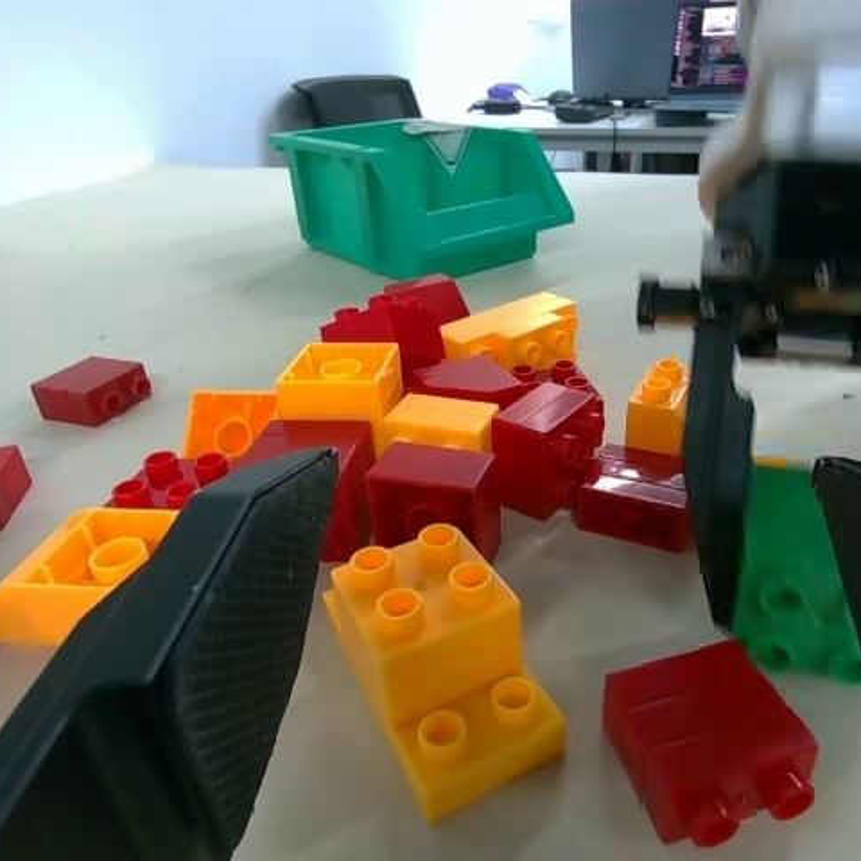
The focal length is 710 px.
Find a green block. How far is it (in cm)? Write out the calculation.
Location: (791, 614)
Edges: (751, 483), (806, 671)
Size in pixels = sqrt((806 - 751)^2 + (671 - 483)^2) = 196 px
Real size: about 4.0 cm
Distance from the camera = focal length * real size / size in pixels = 710 * 4.0 / 196 = 14.5 cm
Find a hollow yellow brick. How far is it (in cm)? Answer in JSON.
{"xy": [657, 408], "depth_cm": 21.4}
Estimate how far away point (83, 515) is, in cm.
17.8
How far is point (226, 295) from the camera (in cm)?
42.7
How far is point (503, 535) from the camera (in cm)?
20.9
